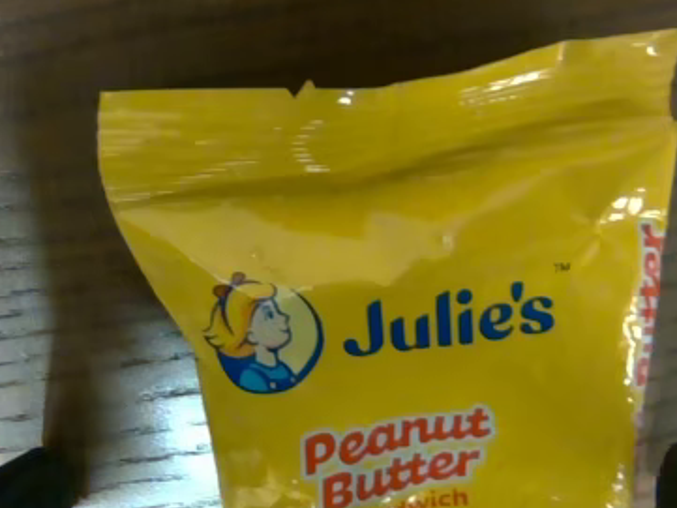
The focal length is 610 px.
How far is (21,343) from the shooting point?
88 millimetres

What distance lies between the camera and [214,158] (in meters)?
0.072

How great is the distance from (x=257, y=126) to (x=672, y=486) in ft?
0.255

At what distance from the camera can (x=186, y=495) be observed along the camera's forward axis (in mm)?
97

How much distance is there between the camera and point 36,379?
0.090m

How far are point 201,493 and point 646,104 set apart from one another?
0.085 m

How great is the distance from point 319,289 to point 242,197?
1.4 cm

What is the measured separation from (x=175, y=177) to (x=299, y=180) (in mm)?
15

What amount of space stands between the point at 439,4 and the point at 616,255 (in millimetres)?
37

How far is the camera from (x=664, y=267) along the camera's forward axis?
8.5 centimetres

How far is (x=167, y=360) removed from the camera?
8.9 centimetres

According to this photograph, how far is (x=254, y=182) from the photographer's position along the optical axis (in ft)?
0.241

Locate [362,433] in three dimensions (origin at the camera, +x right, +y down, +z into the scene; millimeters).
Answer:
(3, 22, 75)

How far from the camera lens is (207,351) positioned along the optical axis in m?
0.074

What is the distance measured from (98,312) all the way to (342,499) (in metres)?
0.043

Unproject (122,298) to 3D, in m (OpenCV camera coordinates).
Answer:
(-0.030, 0.006, 0.086)

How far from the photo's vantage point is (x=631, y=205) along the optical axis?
7.1 cm

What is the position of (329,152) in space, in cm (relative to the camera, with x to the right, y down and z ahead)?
(-0.1, -1.2, 7.2)
